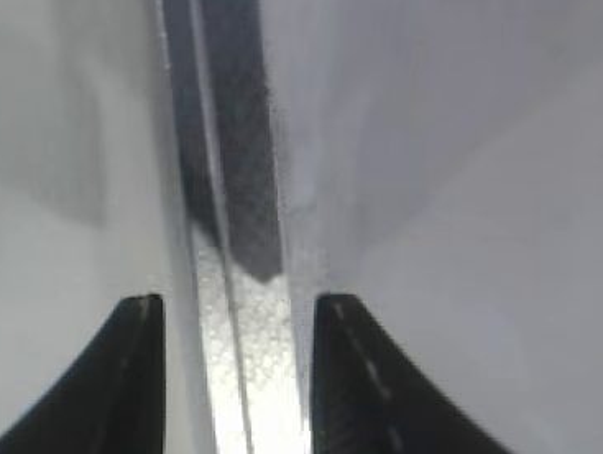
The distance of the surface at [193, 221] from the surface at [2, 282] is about 4.0 cm.
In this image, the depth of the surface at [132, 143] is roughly 16.0 cm.
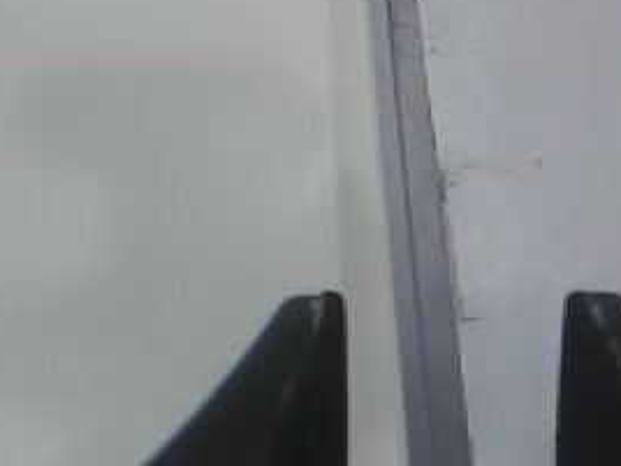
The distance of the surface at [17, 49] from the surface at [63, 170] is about 5.8 cm.
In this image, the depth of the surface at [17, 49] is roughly 41.7 cm.
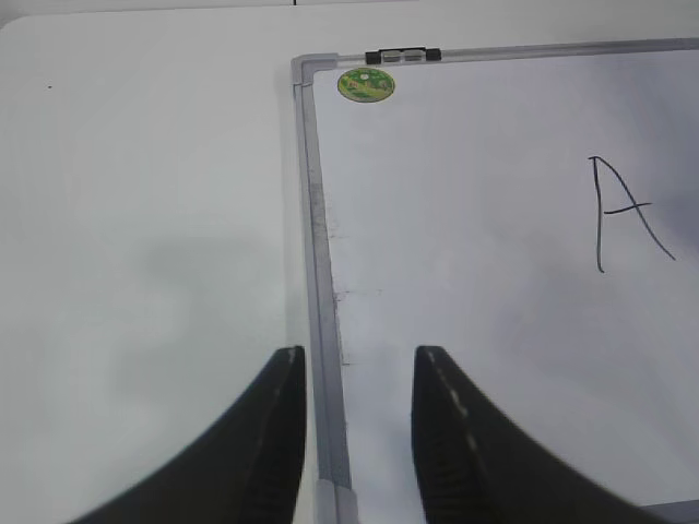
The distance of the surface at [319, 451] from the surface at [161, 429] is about 9.4 cm.
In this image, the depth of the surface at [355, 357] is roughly 33.8 cm.
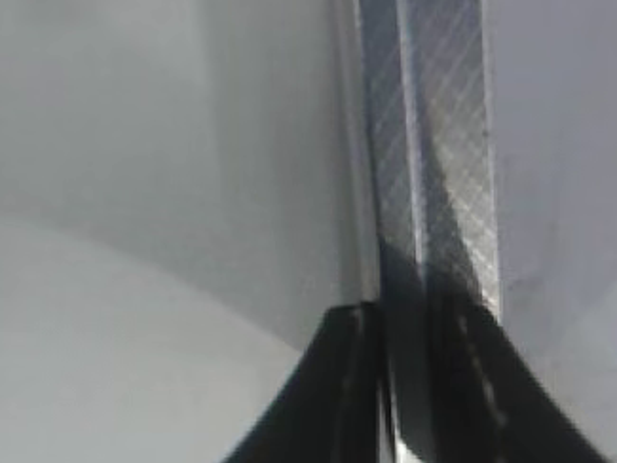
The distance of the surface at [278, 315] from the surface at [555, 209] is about 4.9 cm.
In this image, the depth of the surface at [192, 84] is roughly 13.2 cm.
